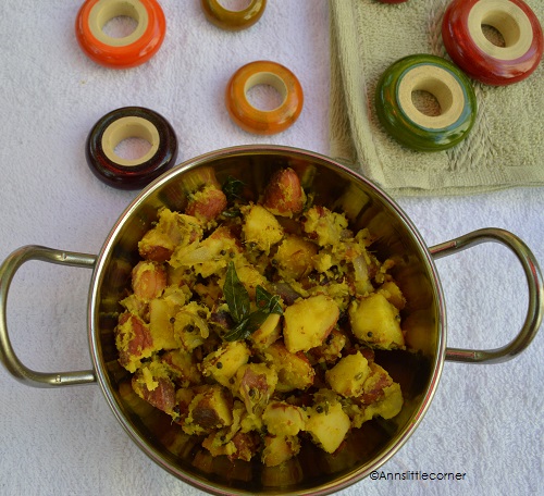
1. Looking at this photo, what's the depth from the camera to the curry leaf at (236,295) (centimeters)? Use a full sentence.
The curry leaf at (236,295) lies at roughly 39.0 centimeters from the camera.
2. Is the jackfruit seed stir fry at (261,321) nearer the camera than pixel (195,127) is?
Yep.
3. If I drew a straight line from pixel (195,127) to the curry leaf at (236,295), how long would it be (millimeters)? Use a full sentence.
distance from pixel (195,127) to the curry leaf at (236,295) is roughly 121 millimeters
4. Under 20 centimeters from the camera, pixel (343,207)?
Nope.
